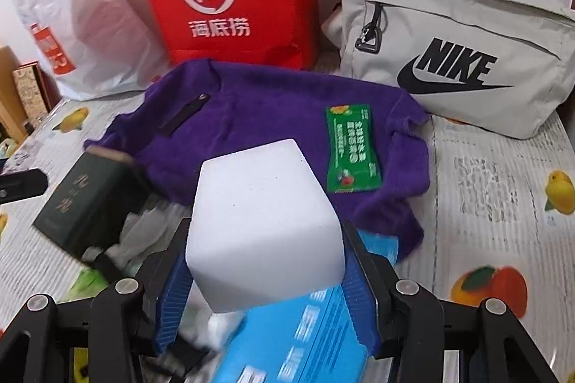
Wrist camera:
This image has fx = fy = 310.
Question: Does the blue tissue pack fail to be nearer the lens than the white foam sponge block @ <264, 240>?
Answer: yes

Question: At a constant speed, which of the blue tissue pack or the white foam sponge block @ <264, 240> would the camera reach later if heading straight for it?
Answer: the blue tissue pack

